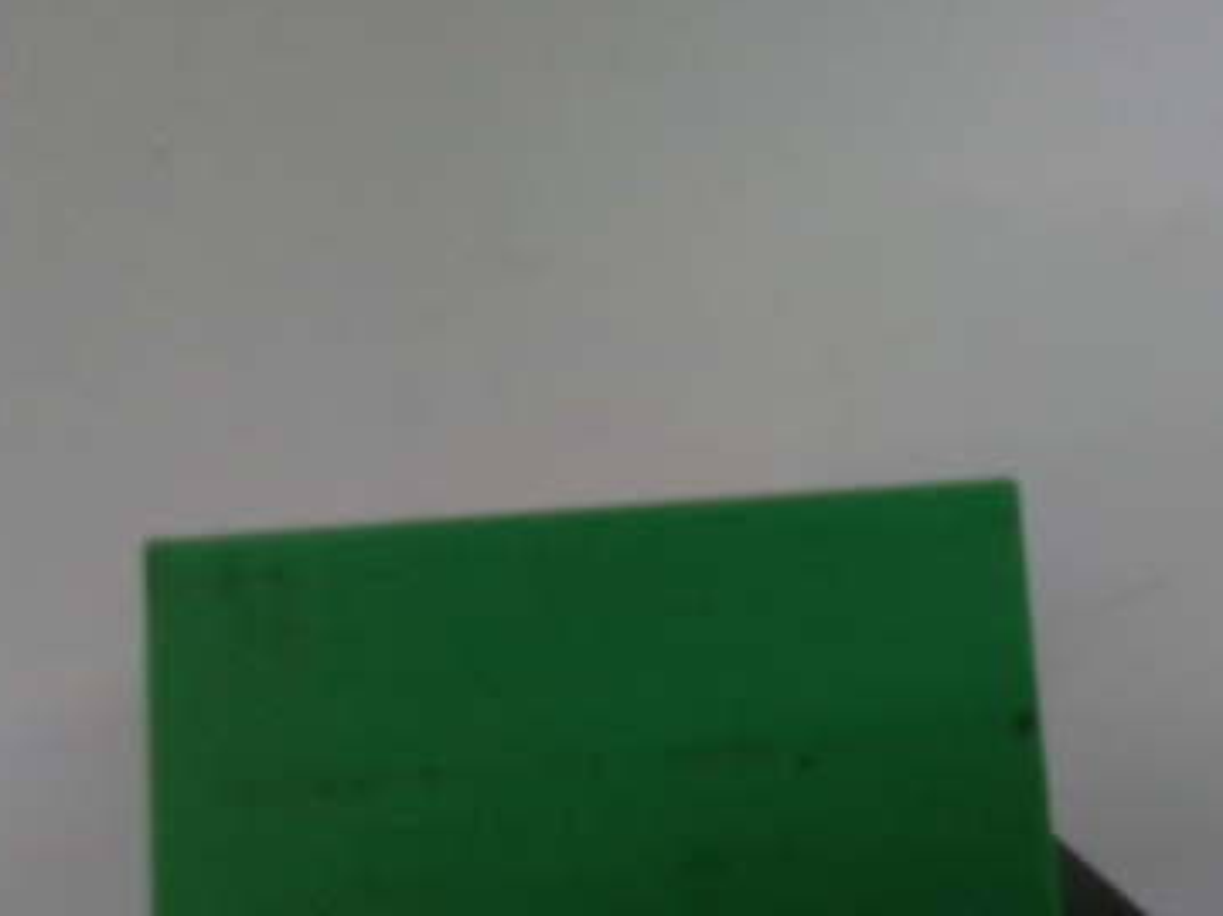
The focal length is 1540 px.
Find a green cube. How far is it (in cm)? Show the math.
Location: (591, 706)
Edge pixels: (151, 714), (1037, 697)
Apparent span = sqrt((1037 - 151)^2 + (714 - 697)^2) = 886 px
Actual span: about 4.9 cm
Distance from the camera = focal length * actual span / apparent span = 1540 * 4.9 / 886 = 8.5 cm
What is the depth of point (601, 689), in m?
0.084
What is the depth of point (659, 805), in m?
0.083
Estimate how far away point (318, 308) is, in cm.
17.0
